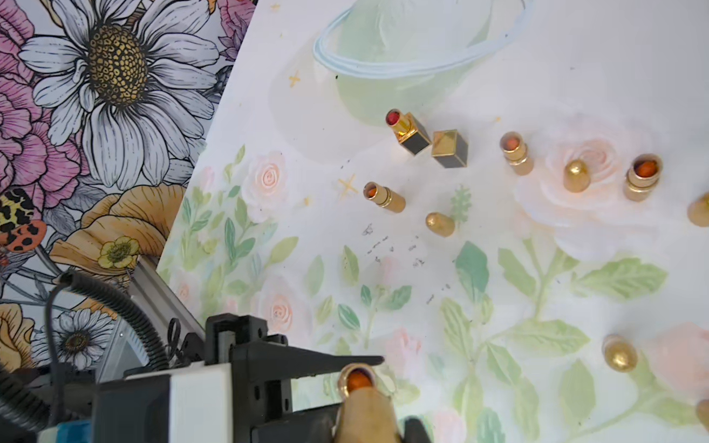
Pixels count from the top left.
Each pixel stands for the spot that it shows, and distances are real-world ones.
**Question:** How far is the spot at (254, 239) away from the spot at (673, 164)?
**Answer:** 45.8 cm

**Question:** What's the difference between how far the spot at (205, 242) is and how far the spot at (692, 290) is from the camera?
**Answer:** 32.4 cm

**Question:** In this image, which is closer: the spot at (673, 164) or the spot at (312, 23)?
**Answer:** the spot at (673, 164)

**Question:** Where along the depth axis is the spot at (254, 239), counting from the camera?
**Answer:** 51.3 cm

